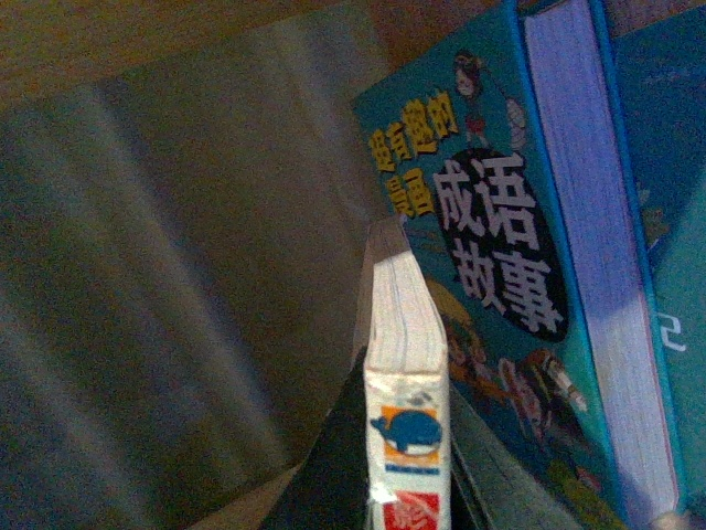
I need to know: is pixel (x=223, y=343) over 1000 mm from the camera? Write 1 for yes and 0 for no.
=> 0
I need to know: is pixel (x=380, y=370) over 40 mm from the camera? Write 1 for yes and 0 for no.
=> 1
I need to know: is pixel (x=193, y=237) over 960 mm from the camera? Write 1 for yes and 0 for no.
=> 0
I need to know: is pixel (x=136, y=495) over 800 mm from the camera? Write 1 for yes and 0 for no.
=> 0
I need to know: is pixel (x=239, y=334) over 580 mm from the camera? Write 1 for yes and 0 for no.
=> 0
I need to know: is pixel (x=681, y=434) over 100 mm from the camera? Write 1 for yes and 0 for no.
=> 1
